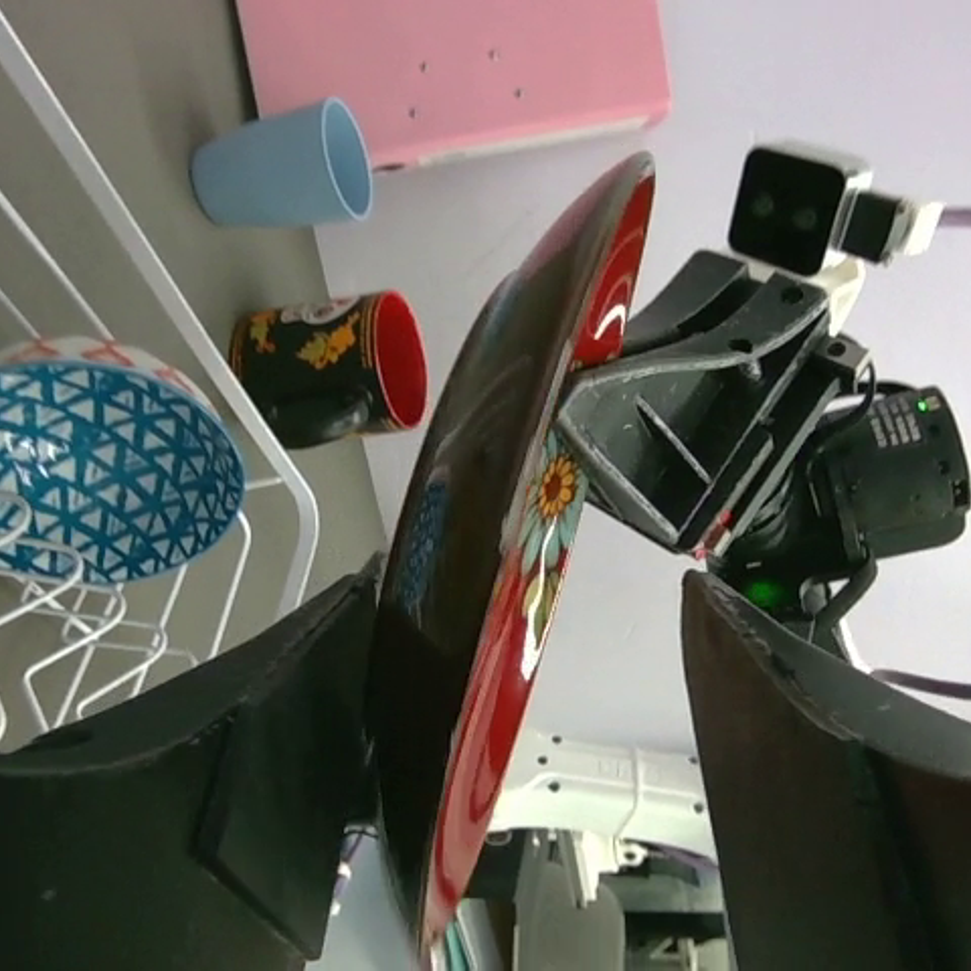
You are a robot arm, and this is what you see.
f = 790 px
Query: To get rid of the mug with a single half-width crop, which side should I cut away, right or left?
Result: Left
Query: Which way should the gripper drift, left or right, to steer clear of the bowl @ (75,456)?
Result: Right
